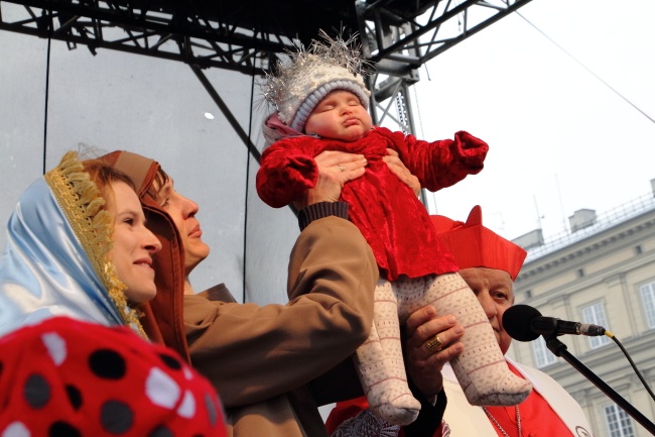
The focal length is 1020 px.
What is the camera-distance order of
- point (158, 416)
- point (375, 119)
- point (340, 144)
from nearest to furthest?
point (158, 416), point (340, 144), point (375, 119)

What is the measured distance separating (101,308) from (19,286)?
0.16 metres

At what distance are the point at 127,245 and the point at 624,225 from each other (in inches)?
890

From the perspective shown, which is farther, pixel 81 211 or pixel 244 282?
pixel 244 282

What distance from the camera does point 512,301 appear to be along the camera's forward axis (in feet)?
13.1

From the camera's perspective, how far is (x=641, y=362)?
2209cm

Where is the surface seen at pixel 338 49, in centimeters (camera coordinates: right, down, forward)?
(3, -53, 319)

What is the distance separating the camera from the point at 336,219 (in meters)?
2.62

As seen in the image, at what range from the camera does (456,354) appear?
2682 millimetres

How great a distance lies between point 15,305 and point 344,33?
4661 millimetres

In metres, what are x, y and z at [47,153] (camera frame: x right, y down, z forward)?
(-1.31, -0.30, 4.79)

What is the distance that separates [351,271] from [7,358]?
4.60 ft

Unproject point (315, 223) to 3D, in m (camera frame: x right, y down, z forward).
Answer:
(-0.03, 0.01, 2.62)

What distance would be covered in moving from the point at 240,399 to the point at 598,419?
18832mm

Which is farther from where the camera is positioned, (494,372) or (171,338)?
(494,372)

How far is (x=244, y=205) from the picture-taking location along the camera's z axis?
516cm

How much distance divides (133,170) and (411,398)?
865mm

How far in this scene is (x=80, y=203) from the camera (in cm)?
203

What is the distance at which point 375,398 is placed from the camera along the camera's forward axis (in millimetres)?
2492

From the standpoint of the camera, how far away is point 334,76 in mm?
3006

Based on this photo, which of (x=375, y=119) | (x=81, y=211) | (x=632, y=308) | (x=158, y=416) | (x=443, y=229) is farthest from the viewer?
(x=632, y=308)

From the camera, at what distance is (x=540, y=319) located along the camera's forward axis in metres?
2.83

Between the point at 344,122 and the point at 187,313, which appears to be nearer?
the point at 187,313
